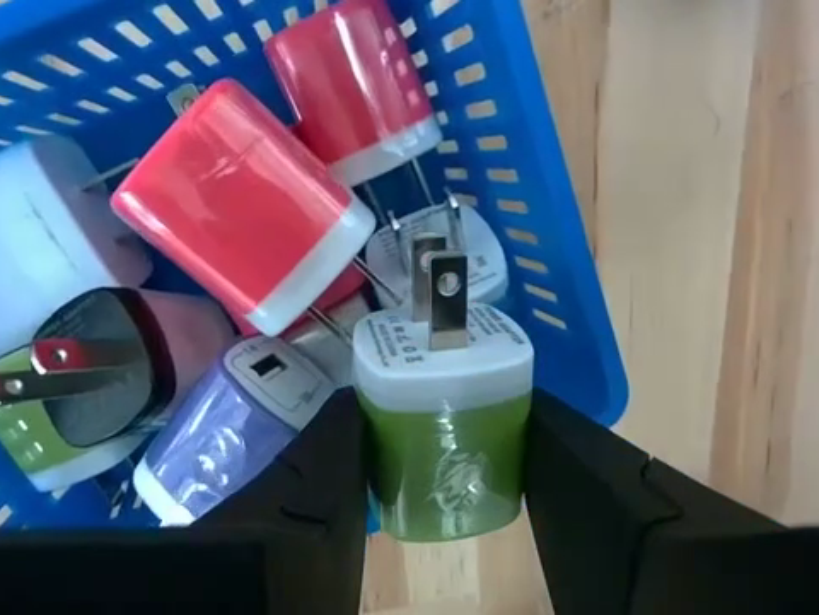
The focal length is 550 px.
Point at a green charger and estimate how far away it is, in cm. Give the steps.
Pixel: (446, 356)
Endpoints: (357, 387), (531, 387)
Apparent span = 531 − 357 = 174 px
True span ≈ 2.8 cm
Distance from the camera = focal length × true span ÷ apparent span = 550 × 2.8 ÷ 174 = 8.9 cm
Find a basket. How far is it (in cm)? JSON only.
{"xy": [65, 67], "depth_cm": 9.5}
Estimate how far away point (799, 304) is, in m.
0.180
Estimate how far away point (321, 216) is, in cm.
8.7
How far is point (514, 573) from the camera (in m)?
0.202
